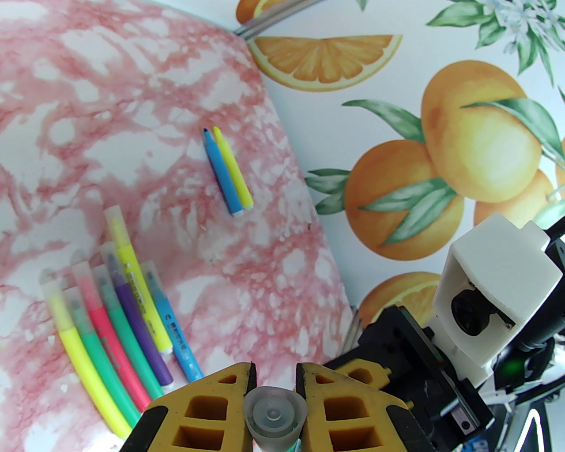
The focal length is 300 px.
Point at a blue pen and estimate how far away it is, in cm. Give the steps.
Position in the image: (214, 156)
Opposite edges: (204, 128), (238, 215)
Apparent size = sqrt((238 - 204)^2 + (215 - 128)^2) = 93 px
Actual size: about 12.1 cm
Depth = focal length * actual size / apparent size = 300 * 12.1 / 93 = 39.0 cm
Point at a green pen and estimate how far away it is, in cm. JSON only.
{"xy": [118, 319], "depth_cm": 19.6}
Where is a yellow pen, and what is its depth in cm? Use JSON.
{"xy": [114, 217], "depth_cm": 22.2}
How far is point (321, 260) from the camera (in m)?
0.590
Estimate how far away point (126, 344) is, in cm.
19.4
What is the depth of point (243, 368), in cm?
8.3
